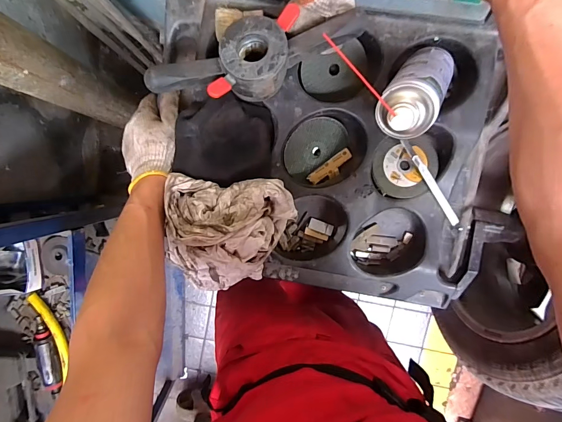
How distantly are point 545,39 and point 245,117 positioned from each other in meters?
0.30

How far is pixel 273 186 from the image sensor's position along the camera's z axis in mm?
409

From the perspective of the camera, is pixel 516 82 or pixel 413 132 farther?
pixel 413 132

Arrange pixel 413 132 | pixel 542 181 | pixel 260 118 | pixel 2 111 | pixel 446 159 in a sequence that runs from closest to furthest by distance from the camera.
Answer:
pixel 542 181 → pixel 413 132 → pixel 260 118 → pixel 446 159 → pixel 2 111

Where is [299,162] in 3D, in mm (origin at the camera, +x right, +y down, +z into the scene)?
(25, -74, 522)

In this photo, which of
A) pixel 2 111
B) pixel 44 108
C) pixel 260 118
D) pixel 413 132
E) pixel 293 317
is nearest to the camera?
pixel 413 132

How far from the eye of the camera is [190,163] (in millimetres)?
451

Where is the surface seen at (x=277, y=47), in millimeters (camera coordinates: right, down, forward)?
(-6, -195, 410)

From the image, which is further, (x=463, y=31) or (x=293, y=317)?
(x=293, y=317)

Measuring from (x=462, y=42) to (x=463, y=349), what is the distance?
58.2 centimetres

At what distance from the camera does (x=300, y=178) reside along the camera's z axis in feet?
1.75

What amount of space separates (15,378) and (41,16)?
1030mm

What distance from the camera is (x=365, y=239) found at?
1.884 feet

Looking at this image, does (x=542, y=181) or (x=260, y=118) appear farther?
(x=260, y=118)

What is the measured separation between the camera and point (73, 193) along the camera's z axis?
3.861ft

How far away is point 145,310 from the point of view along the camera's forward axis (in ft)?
1.11

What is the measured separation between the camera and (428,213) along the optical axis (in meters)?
0.55

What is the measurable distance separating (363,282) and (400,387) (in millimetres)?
156

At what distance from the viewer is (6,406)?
0.65 metres

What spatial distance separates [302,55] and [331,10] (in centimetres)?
6.0

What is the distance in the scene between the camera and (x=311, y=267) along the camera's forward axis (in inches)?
21.27

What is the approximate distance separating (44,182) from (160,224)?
0.86 meters

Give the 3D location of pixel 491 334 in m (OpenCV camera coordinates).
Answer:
(0.396, 0.237, 0.692)
